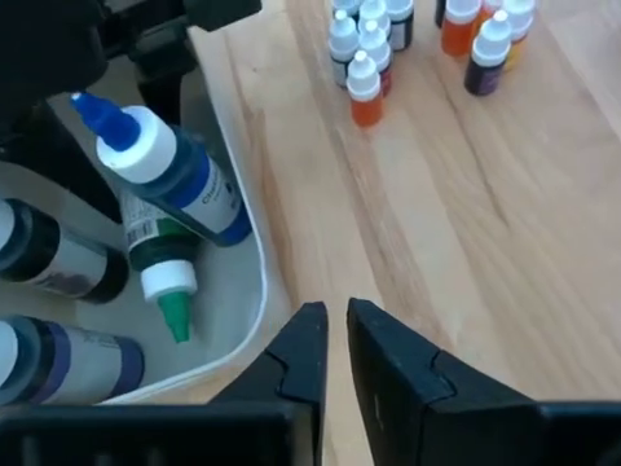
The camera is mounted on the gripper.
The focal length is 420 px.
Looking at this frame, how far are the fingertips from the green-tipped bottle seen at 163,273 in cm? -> Roughly 12.7 cm.
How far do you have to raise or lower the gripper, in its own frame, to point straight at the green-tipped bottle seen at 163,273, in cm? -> 3.4 cm down.
